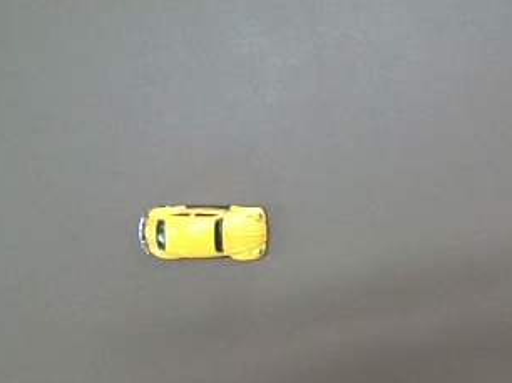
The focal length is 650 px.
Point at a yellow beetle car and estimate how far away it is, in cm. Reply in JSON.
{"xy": [174, 231], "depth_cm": 54.9}
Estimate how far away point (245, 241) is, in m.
0.55
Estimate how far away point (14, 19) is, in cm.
55.4
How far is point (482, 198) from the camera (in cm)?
58.5
